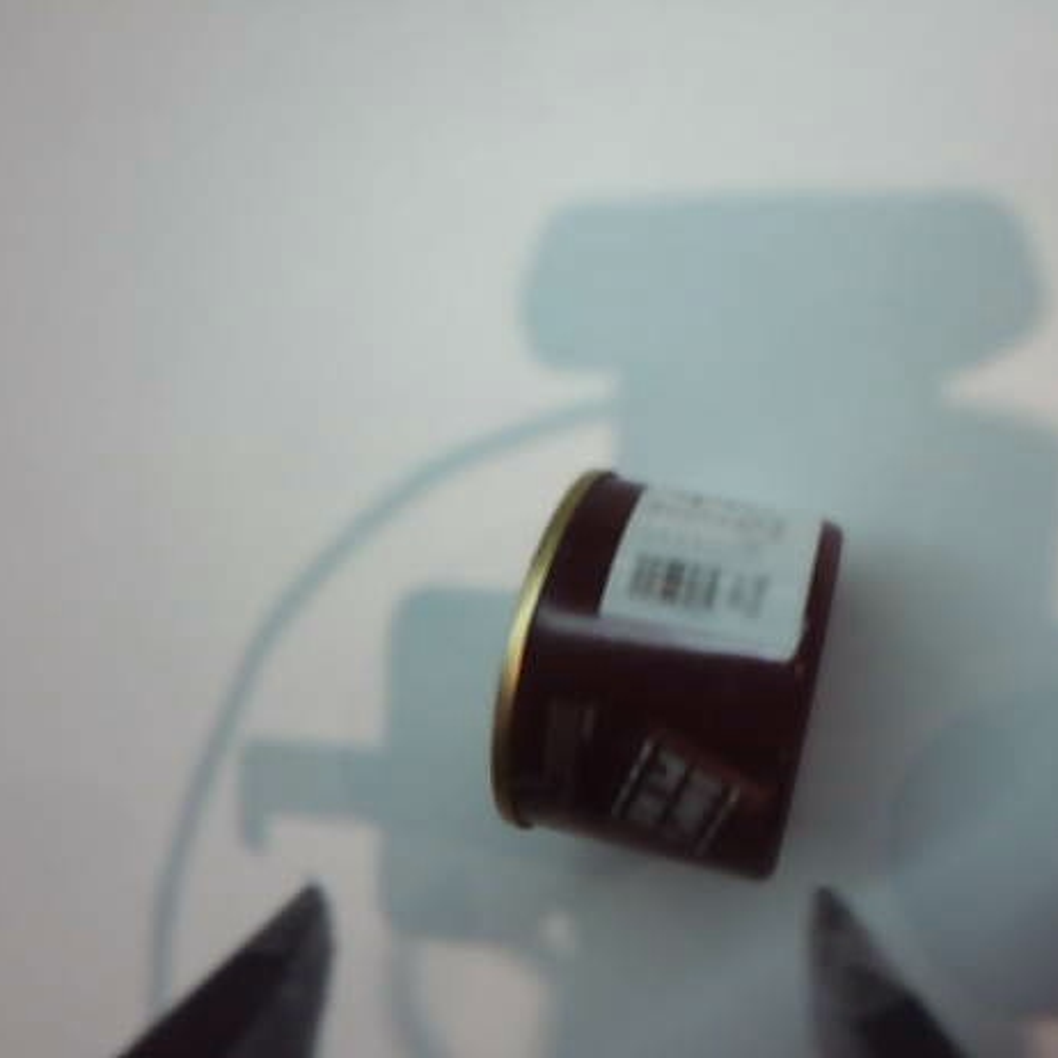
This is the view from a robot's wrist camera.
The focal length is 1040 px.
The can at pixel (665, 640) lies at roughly 12.5 centimetres from the camera.
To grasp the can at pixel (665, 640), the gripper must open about 3.7 centimetres.
